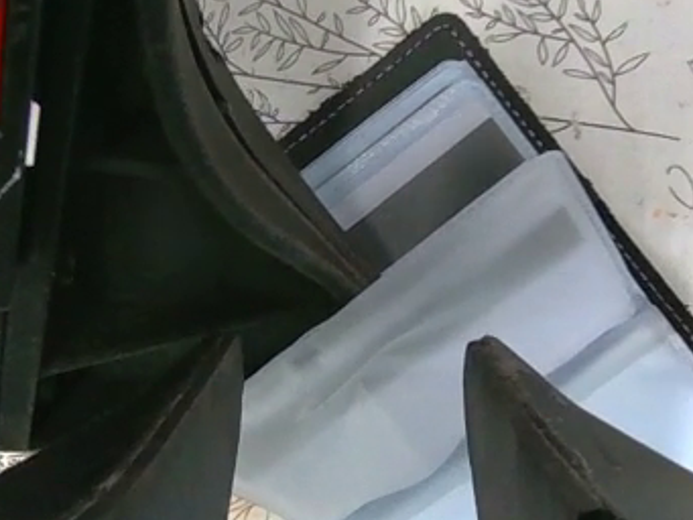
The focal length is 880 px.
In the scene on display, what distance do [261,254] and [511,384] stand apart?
0.05 meters

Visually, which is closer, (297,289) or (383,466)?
(297,289)

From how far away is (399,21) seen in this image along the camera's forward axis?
217 mm

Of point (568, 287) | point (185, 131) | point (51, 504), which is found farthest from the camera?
point (568, 287)

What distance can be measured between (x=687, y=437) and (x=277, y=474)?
9.2cm

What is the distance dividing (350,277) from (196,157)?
54mm

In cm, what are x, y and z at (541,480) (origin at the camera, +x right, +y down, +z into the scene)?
(1.9, 2.2, 8.7)

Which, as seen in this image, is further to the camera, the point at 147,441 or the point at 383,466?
the point at 383,466

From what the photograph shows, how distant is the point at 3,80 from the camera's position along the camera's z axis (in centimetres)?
8.6

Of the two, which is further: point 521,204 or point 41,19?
point 521,204

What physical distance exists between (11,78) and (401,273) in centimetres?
12.7

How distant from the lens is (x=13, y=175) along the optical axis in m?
0.09

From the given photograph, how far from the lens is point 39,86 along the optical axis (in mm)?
97

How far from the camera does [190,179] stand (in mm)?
119

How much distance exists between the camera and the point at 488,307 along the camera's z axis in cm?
19.6

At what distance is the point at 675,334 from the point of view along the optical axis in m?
0.20

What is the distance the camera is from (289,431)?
0.654ft

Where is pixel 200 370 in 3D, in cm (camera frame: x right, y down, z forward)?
(-2.0, 1.5, 12.3)

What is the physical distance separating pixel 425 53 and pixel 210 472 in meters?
0.13

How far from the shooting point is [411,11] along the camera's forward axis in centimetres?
21.7

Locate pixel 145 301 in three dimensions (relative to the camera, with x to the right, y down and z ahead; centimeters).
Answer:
(-3.2, 0.7, 14.1)

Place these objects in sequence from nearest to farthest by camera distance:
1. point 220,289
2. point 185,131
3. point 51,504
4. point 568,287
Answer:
point 51,504
point 185,131
point 220,289
point 568,287

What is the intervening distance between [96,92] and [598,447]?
72 mm
